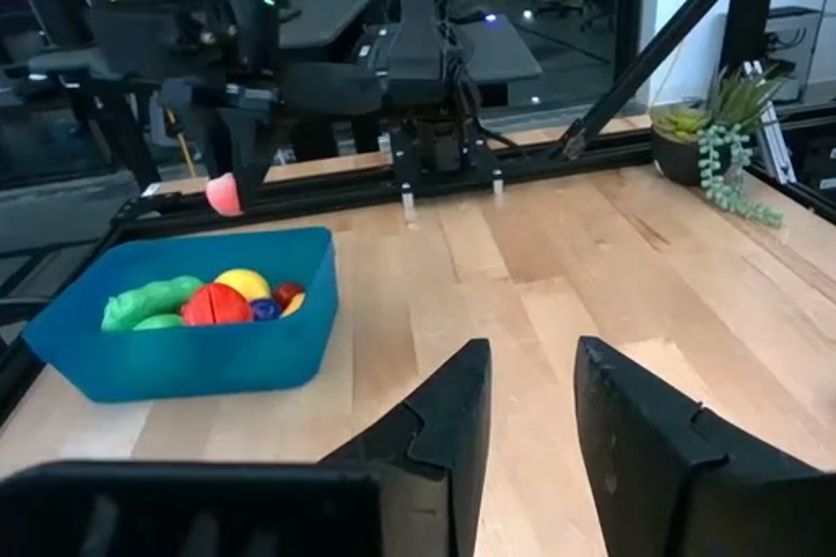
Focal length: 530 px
fingertips to the cucumber at (153,298) along approach axis ... 26.8 cm
finger-to-blue tupperware at (126,367) gap ... 34.9 cm
the cucumber at (153,298) lateral offset from jaws ... 26.4 cm to the left
